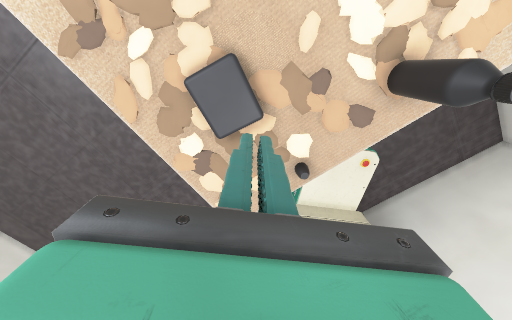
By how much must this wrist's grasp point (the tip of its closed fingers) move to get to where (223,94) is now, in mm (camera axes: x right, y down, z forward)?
(-54, -95, 129)

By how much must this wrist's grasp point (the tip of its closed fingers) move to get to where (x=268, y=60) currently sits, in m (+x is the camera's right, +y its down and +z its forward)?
(0.022, -0.155, 0.134)

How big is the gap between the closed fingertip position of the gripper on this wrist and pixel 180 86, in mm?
228

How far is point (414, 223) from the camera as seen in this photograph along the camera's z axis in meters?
1.18

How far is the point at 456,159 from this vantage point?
127.6cm

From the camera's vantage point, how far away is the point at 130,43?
0.32 m

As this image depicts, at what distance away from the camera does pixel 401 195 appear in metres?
1.36

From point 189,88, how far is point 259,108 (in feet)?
0.40

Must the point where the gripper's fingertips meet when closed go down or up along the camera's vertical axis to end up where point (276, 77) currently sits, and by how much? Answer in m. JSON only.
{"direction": "up", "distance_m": 0.130}

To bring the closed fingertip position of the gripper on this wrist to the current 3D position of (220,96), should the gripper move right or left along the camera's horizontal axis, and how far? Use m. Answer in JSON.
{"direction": "left", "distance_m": 0.059}

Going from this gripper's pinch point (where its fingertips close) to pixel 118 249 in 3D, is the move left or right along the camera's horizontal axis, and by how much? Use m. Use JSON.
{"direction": "left", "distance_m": 0.038}

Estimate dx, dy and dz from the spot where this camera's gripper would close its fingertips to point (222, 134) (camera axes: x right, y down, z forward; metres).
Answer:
(-0.061, -0.032, 0.160)

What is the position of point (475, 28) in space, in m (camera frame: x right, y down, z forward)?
(0.358, -0.214, 0.326)

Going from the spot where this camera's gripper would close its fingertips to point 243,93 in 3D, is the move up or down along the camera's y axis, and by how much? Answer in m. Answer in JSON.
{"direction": "up", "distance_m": 0.097}

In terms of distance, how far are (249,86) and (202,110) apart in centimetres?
9.1

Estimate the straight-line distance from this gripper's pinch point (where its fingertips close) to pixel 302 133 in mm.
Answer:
215

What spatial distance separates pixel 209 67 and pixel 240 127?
0.359 feet

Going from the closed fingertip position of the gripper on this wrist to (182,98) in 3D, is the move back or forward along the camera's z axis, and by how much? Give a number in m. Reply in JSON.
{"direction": "forward", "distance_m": 0.154}

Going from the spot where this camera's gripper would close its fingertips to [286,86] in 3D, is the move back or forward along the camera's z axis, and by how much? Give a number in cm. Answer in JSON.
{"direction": "forward", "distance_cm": 15.0}

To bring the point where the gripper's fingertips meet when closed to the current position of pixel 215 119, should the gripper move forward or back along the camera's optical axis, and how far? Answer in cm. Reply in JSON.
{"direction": "forward", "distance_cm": 14.7}
